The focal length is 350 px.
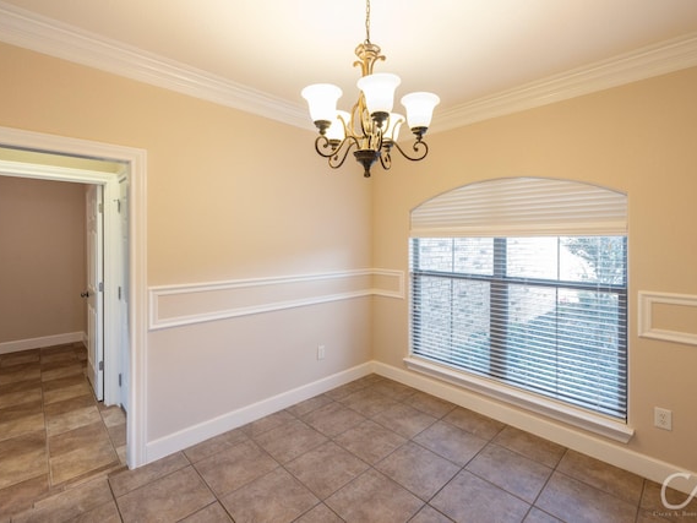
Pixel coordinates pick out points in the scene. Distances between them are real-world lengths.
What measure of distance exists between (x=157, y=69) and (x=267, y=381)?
95.0 inches

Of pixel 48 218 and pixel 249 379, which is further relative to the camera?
pixel 48 218

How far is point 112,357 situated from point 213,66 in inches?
102

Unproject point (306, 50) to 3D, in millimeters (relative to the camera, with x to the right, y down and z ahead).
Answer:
(-249, -1264, 2091)

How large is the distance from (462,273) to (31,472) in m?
3.39

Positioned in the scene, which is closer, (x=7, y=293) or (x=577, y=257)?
(x=577, y=257)

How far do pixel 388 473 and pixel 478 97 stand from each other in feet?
9.17

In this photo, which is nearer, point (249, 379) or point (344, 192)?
point (249, 379)

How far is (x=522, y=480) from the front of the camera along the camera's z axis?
6.93 feet

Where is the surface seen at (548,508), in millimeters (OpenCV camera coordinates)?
(1096, 1358, 1889)

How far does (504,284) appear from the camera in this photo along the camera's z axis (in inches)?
111

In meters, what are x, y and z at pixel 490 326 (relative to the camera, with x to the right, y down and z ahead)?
(1.20, 0.55, 2.92)

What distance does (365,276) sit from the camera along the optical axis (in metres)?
3.71

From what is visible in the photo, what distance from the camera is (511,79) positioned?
2425mm

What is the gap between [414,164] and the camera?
3.33 metres

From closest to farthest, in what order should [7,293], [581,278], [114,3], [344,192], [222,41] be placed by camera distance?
1. [114,3]
2. [222,41]
3. [581,278]
4. [344,192]
5. [7,293]

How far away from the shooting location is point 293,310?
10.2ft

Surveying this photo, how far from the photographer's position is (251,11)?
1.74 meters

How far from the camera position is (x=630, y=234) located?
7.13 feet

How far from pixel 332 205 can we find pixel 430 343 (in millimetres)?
1637

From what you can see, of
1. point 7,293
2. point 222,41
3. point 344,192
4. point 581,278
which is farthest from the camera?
point 7,293

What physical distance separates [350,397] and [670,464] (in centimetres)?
225

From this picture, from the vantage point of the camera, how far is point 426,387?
131 inches
